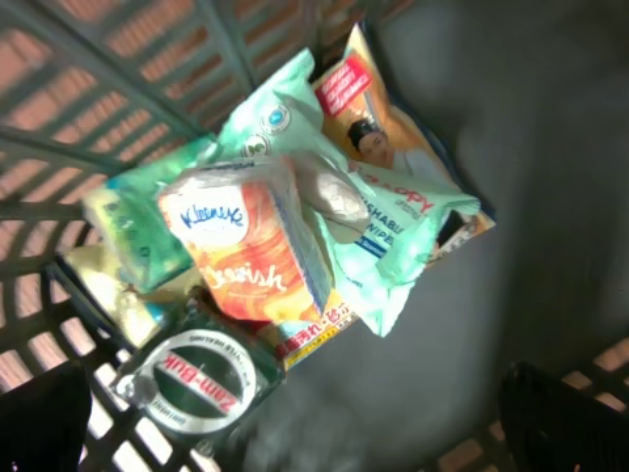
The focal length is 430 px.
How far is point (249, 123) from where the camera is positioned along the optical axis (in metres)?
0.188

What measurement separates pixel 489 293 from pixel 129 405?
0.711 feet

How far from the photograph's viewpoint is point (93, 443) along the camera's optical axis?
0.184 m

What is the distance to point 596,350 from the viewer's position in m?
0.262

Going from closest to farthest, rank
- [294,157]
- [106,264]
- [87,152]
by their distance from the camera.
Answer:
[87,152], [294,157], [106,264]

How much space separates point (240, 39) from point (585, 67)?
216 millimetres

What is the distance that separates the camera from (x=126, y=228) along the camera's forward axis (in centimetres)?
18.5

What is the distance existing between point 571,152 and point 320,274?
0.183m

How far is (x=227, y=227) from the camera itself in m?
0.162

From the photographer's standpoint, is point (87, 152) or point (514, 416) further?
point (87, 152)

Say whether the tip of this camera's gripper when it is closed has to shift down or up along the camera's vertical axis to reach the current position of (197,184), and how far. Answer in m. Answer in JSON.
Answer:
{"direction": "up", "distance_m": 0.054}

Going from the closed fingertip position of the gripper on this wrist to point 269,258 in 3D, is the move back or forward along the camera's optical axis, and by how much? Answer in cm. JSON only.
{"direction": "forward", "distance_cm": 7.1}

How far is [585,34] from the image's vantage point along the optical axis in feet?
0.847

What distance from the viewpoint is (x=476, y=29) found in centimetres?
25.5

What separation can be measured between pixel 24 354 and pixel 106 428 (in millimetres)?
52

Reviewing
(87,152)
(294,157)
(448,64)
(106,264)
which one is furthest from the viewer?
(448,64)

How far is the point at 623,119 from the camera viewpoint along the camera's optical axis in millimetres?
263

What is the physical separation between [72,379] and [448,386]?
233 mm

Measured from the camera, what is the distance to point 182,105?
17.3 cm

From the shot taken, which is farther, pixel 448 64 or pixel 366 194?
pixel 448 64

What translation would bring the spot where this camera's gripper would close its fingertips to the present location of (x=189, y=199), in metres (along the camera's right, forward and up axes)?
(-0.042, 0.067, 0.048)

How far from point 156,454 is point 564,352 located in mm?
243

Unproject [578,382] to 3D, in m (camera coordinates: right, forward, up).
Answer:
(0.152, 0.252, -0.084)

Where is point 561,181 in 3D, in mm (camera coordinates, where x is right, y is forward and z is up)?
(148, 264, 33)

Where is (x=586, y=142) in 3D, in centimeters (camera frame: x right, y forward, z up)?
(16.3, 26.3, 5.6)

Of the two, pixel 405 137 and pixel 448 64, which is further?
pixel 448 64

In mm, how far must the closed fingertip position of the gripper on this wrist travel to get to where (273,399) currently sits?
185
